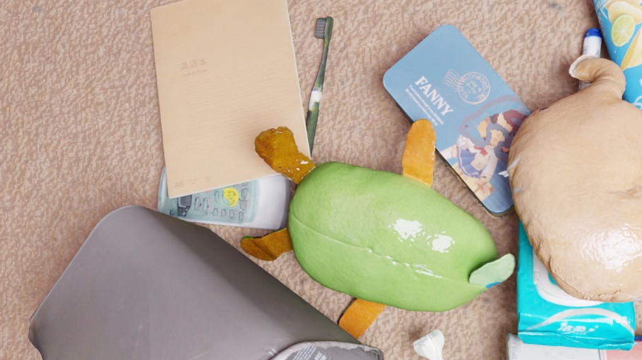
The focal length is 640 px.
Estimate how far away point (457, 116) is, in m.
0.561
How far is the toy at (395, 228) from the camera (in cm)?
58.4
